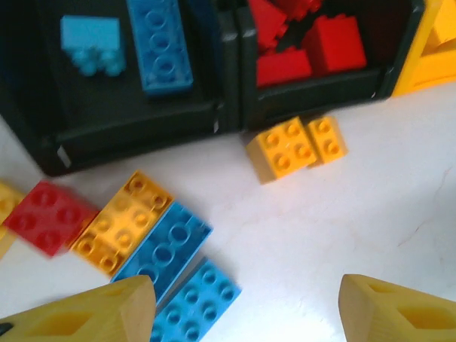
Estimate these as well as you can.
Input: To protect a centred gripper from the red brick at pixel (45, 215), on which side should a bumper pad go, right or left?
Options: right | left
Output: left
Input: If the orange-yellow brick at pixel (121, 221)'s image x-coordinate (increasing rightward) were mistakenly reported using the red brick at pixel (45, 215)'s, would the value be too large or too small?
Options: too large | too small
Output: too small
